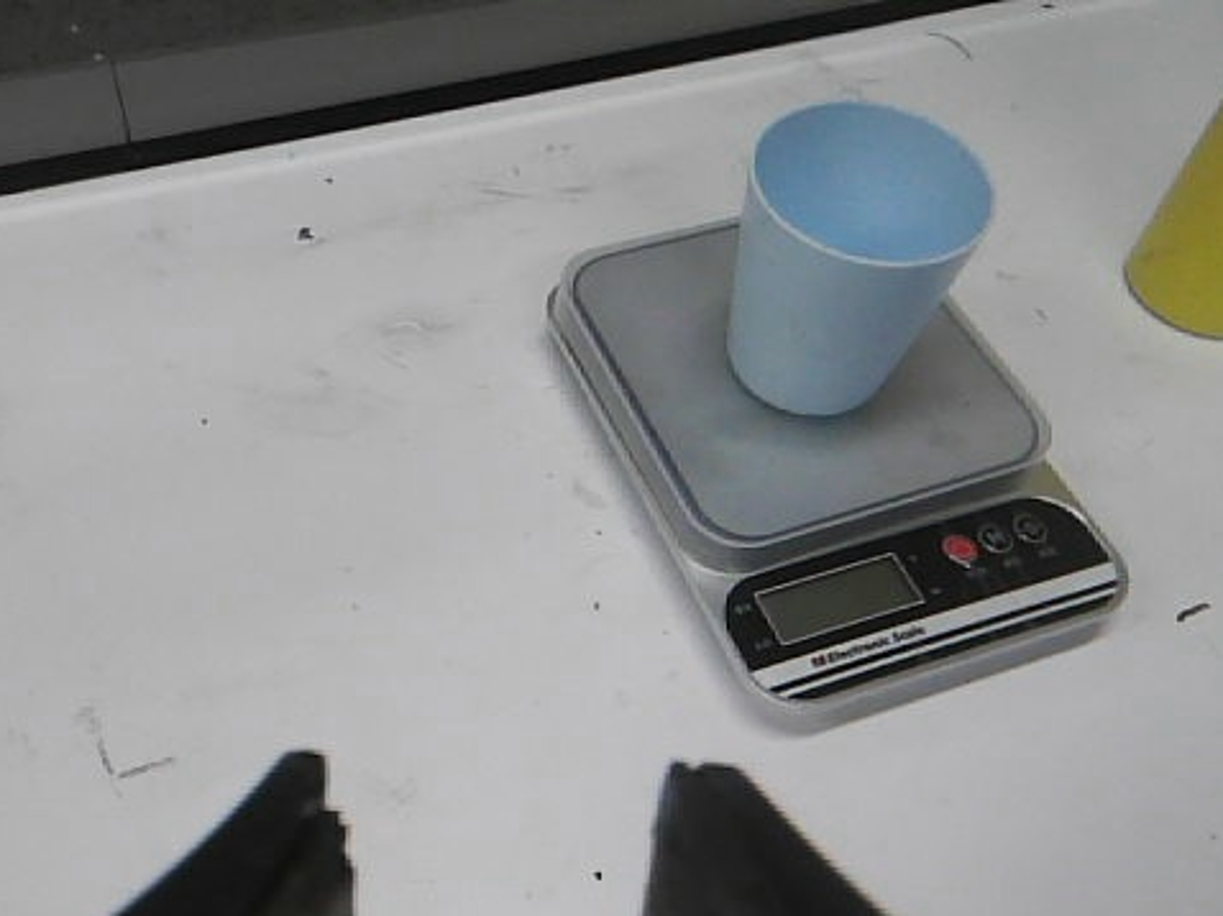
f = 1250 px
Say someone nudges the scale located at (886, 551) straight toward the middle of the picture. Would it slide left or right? Left.
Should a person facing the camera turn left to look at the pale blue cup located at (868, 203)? Yes.
